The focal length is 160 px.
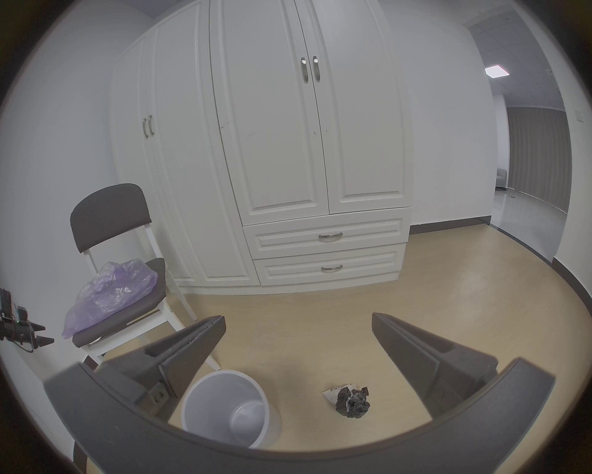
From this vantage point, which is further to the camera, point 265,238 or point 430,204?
point 430,204

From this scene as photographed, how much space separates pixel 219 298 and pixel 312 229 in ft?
2.43

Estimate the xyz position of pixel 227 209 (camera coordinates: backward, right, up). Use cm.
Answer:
(-69.1, -31.6, 12.9)

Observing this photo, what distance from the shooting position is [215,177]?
2.070 feet

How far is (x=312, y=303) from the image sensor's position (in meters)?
0.81

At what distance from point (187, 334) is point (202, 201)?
2.507 feet

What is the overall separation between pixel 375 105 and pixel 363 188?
13.65 inches

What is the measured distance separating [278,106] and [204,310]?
1111 millimetres

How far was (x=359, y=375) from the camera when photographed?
44.0 cm

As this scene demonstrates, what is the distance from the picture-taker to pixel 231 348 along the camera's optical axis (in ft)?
1.99

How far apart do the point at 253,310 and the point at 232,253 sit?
1.083ft

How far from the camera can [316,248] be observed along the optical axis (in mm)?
750

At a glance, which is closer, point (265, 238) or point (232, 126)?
point (232, 126)

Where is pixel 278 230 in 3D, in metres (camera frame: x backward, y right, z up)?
(-0.720, -0.082, 0.029)

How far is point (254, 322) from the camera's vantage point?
0.74m

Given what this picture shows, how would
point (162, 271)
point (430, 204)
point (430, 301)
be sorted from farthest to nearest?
point (430, 204), point (430, 301), point (162, 271)

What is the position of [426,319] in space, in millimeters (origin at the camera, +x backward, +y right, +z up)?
(-563, 601, -381)

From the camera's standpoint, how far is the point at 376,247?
735 mm

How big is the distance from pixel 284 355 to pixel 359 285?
1.780 ft

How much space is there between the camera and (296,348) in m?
0.59

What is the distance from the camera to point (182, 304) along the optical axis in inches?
35.07

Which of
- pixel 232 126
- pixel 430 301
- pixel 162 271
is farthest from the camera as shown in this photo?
pixel 430 301
